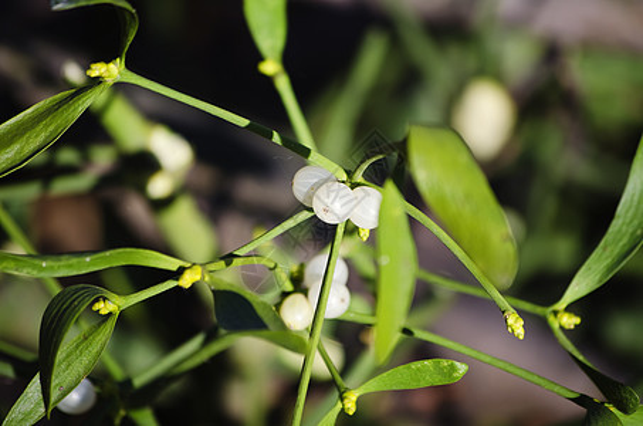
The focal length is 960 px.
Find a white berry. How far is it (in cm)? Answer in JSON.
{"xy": [334, 202], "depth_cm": 19.1}
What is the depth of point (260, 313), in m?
0.200
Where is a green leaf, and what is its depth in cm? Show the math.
Position in the image: (393, 271)
Opposite edges: (385, 361), (393, 183)
Size in pixels = √((393 - 385)² + (361 - 183)²) = 178 px
Real size ≈ 3.0 cm
Depth = focal length × real size / size in pixels = 960 × 3.0 / 178 = 16.2 cm
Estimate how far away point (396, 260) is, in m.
0.162
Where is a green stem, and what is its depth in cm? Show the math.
Position in the image: (476, 355)
Opposite edges: (348, 313), (578, 395)
Size in pixels = √((578 - 348)² + (395 - 313)²) = 244 px
Real size ≈ 5.4 cm
Depth = focal length × real size / size in pixels = 960 × 5.4 / 244 = 21.2 cm
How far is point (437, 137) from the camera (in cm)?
18.3
